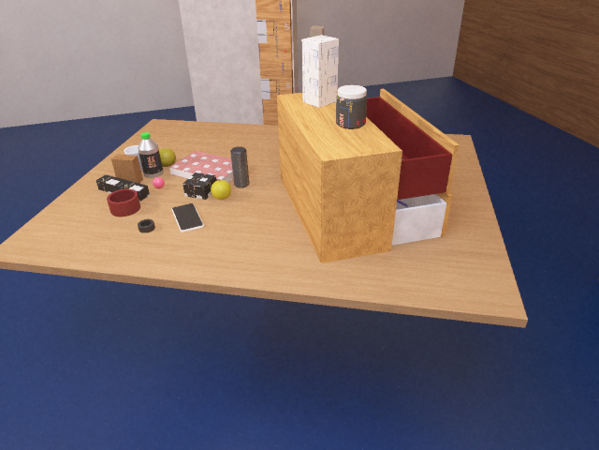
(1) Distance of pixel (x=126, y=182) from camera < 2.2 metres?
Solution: Yes.
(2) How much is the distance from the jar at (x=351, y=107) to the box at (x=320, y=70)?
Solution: 0.20 metres.
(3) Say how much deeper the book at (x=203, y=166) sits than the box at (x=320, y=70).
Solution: 0.36 metres.
